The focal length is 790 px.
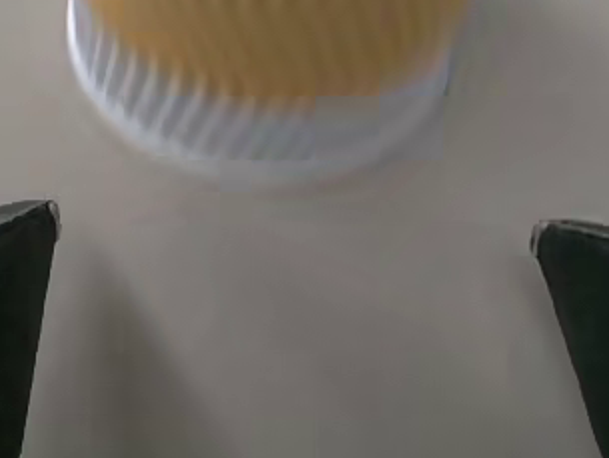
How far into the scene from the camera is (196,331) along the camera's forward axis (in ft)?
0.408

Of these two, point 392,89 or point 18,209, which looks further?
point 392,89

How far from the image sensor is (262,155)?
0.138 meters

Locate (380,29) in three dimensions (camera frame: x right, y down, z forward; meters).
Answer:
(0.011, -0.030, 0.117)

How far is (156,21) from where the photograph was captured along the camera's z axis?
11.8 centimetres

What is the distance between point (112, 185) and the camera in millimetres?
137

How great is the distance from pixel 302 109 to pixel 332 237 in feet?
0.075

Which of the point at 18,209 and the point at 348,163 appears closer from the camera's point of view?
the point at 18,209

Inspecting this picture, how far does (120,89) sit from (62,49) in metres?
0.022

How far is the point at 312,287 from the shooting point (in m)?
0.131

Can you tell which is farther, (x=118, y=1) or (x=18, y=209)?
(x=118, y=1)

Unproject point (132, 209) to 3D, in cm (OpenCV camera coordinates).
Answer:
(-3.0, -0.4, 13.5)

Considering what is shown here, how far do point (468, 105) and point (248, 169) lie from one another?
0.148 feet

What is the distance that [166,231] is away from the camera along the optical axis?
0.438ft

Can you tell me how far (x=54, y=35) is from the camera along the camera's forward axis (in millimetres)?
151

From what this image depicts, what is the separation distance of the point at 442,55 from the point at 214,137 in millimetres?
42

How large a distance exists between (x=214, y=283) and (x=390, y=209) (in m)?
0.034

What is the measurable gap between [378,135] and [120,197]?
0.047 m

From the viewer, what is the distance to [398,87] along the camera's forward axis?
5.23 inches

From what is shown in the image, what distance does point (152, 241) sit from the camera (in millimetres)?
132

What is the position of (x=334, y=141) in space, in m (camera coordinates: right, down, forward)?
(0.005, -0.015, 0.137)
